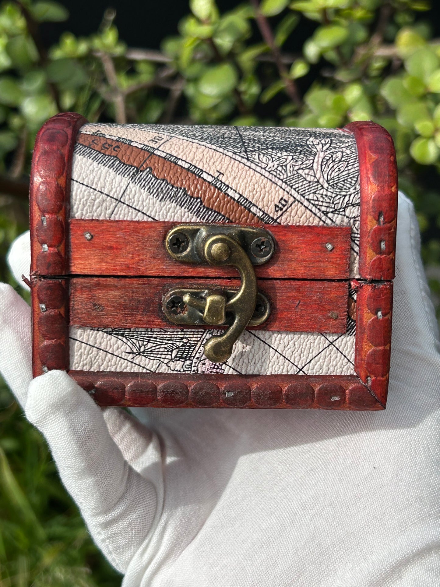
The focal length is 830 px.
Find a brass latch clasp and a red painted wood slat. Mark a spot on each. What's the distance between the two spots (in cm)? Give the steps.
Brass latch clasp: pixel (215, 298), depth ≈ 20.9 cm
Red painted wood slat: pixel (158, 263), depth ≈ 21.2 cm
Offset across the image ≈ 1.7 cm
Depth offset = 21.2 − 20.9 = 0.3 cm
Total distance = √(offset across the image² + depth offset²) = √(1.7² + 0.3²) = 1.7 cm
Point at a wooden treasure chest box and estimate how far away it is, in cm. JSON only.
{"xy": [215, 262], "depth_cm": 20.9}
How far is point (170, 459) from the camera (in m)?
0.247
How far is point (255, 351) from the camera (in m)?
0.218
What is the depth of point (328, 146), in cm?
21.9
